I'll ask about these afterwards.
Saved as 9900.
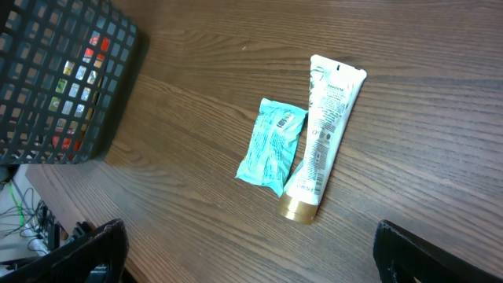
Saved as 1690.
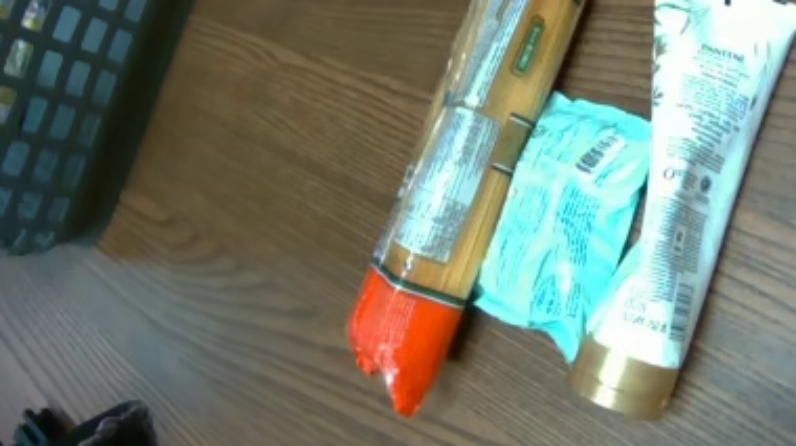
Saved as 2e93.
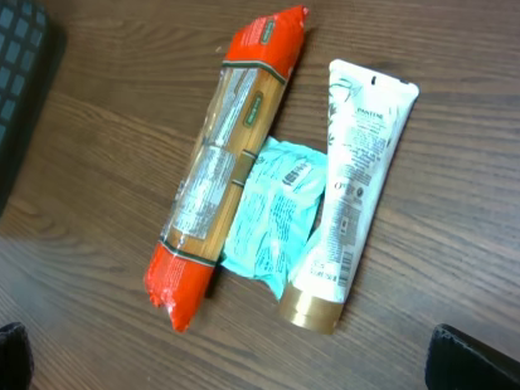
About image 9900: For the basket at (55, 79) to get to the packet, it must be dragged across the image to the right.
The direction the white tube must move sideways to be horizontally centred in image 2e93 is left.
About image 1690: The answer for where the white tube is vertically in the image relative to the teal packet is up.
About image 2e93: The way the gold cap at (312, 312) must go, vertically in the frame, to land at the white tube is up.
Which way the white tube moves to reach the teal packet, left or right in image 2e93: left.
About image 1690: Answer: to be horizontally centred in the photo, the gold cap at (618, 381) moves left.
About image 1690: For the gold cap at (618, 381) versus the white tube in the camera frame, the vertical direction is down.
